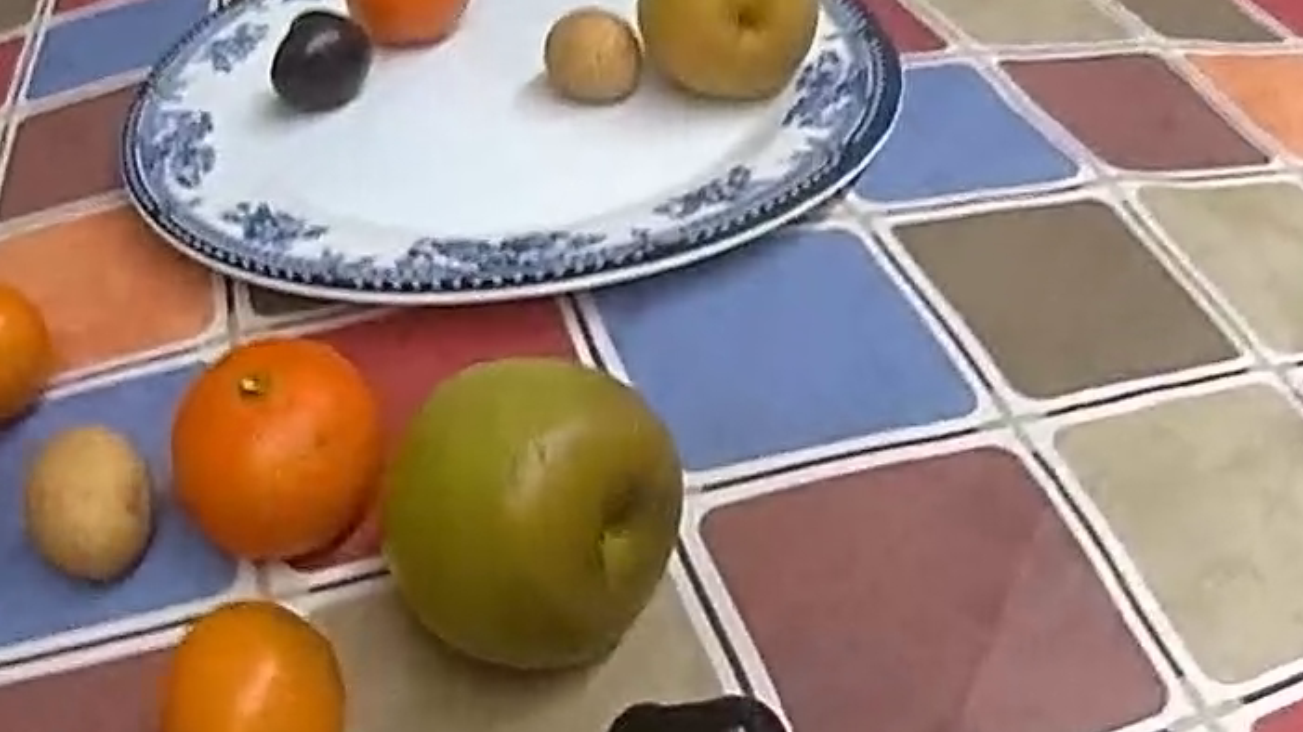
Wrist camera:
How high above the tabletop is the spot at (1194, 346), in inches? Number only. 0.0
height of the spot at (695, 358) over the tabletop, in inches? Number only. 0.0
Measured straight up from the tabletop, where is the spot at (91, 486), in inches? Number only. 0.9
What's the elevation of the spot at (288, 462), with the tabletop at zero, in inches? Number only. 1.0
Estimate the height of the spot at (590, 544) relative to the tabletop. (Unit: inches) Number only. 1.3
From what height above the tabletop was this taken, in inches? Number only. 6.6
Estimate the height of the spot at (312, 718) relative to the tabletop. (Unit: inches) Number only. 0.8
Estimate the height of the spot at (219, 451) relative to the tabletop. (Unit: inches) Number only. 1.1
